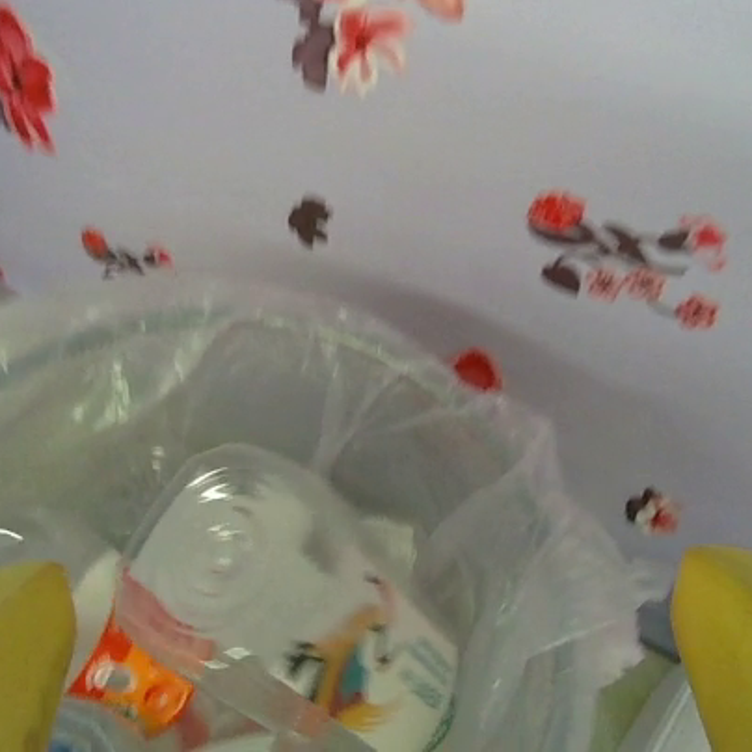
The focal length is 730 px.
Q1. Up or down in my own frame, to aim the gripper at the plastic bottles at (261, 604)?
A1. You'd move down.

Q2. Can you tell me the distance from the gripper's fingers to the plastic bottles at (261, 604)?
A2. I'd put it at 7.7 inches.

